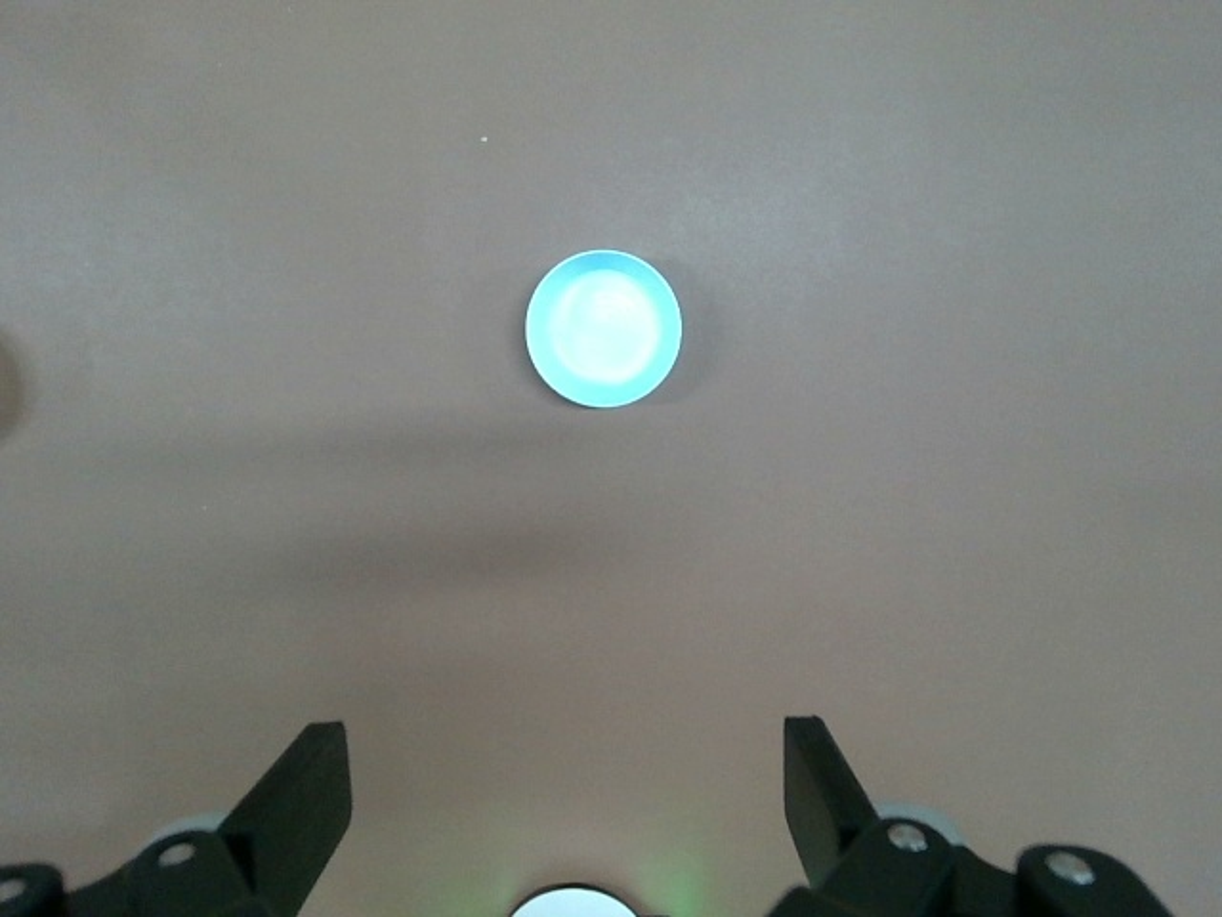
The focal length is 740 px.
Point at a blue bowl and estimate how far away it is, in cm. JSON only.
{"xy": [604, 329], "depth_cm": 60.2}
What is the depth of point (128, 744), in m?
0.69
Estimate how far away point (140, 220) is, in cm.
59.7
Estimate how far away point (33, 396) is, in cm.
62.7
